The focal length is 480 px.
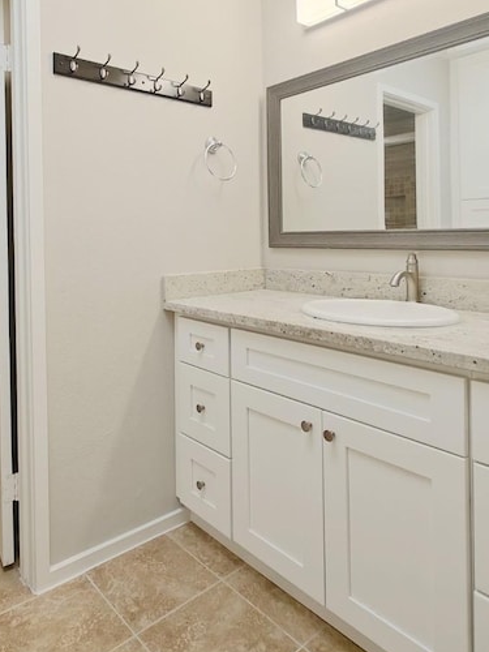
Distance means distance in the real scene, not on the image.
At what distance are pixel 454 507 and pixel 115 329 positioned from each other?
1134 mm

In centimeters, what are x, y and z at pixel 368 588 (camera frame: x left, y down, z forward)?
(-30, 63, 136)

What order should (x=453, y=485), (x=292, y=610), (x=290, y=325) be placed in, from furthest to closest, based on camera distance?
(x=292, y=610), (x=290, y=325), (x=453, y=485)

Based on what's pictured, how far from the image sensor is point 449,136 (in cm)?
154

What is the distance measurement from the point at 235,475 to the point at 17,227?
1.09 metres

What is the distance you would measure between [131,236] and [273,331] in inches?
25.8

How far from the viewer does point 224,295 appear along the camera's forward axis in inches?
78.2

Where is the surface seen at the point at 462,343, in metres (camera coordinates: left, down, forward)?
(-0.48, 0.03, 1.12)

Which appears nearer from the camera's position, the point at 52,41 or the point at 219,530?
the point at 52,41

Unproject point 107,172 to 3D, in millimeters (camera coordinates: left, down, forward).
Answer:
(485, -545, 1595)

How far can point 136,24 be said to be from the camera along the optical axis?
1.58 m

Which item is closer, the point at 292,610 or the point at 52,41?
the point at 52,41

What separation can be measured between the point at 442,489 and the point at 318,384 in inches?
14.7

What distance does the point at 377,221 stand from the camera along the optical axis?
1.76 meters

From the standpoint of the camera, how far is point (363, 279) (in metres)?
1.82

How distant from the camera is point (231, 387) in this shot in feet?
5.45

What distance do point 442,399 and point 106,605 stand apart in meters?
1.22

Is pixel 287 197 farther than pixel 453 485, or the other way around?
pixel 287 197

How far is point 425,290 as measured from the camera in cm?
165

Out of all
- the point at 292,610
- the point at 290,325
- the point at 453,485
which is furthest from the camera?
the point at 292,610

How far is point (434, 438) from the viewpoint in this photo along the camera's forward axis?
1.14 metres

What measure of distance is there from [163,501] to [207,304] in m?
0.80

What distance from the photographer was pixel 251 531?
168cm
